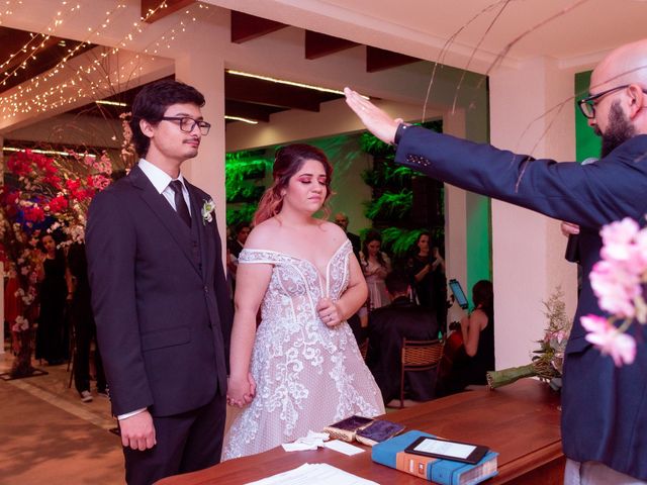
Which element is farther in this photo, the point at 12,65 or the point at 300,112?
the point at 300,112

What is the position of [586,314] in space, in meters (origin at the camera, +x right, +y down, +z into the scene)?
(0.53, 0.15, 1.34)

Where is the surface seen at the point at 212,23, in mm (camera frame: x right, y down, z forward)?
(-849, -1678, 5094)

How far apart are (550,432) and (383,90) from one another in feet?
16.7

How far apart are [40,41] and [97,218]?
444 centimetres

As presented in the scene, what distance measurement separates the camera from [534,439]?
211cm

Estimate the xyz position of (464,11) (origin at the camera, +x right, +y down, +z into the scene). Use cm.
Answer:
(72, -118, 339)

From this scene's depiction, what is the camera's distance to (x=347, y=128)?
29.4 ft

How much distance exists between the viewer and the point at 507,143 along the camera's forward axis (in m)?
4.59

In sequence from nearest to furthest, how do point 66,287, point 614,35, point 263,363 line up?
1. point 263,363
2. point 614,35
3. point 66,287

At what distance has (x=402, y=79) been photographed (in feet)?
23.1

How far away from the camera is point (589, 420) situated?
1.33m

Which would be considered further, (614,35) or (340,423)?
(614,35)

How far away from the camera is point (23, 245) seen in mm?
7070

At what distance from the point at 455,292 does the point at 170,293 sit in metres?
5.33

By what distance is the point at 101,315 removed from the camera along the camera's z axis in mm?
2047

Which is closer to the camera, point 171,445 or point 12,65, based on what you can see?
point 171,445

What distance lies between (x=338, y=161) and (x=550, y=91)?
7161mm

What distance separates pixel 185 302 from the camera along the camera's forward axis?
2.17 meters

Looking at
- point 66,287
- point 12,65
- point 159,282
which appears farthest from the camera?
point 66,287

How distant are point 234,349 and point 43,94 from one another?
215 inches

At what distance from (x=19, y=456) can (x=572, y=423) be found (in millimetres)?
4205

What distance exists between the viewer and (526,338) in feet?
14.8
